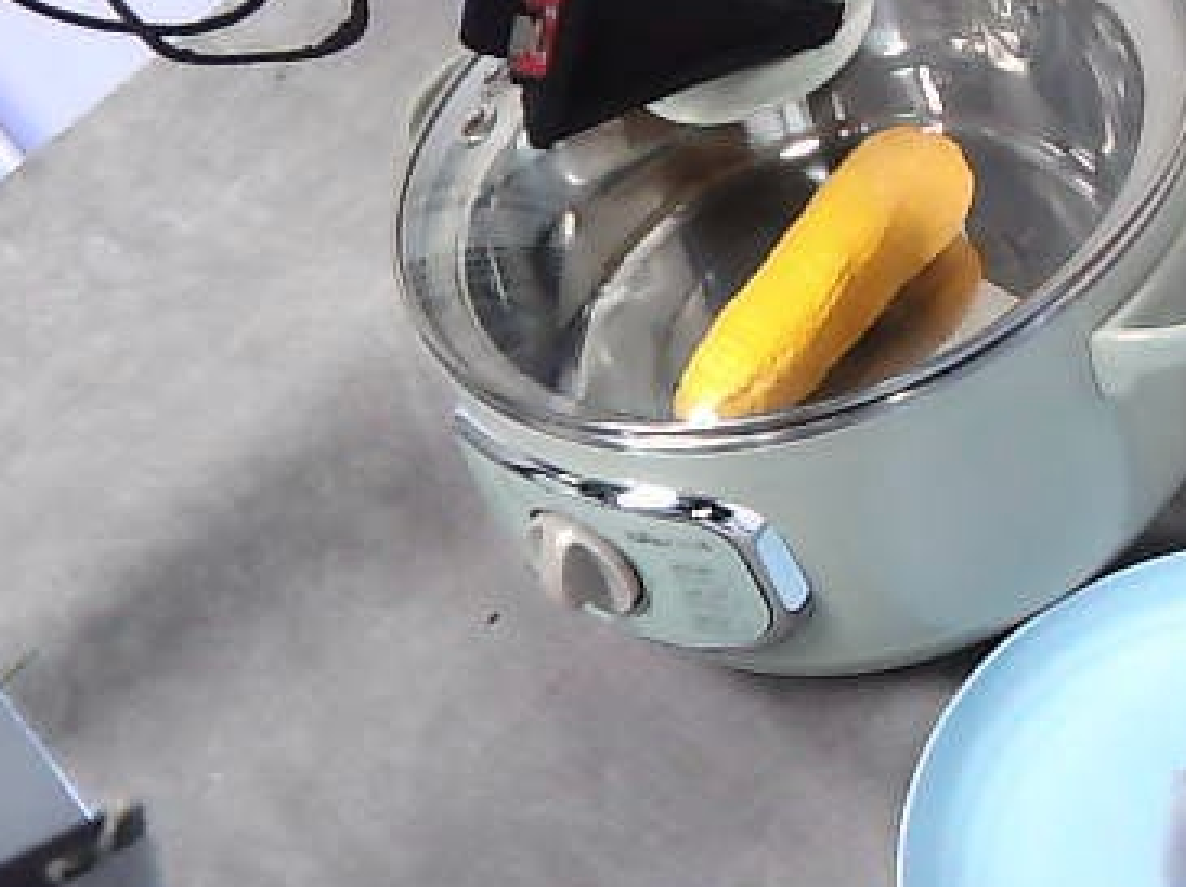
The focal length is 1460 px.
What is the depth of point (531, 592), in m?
0.535
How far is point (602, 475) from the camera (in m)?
0.390
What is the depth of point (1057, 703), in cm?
43.2
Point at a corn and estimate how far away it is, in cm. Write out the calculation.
Location: (885, 216)
Opposite edges: (777, 245), (865, 327)
Span in the image = √((865 − 777)² + (327 − 245)²) = 120 px
Physical span ≈ 3.8 cm
Distance from the camera = focal length × physical span ÷ span in the image = 1460 × 3.8 ÷ 120 = 46.2 cm
